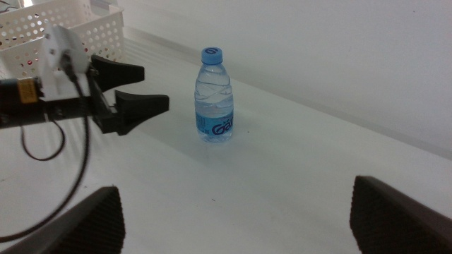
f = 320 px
Input: The bottle is on the left or the right of the end effector?
(a) right
(b) left
Output: (b)
Input: Compute the distance along the gripper's forward axis from the finger tips to the bottle.
(a) 20 centimetres
(b) 39 centimetres
Output: (b)
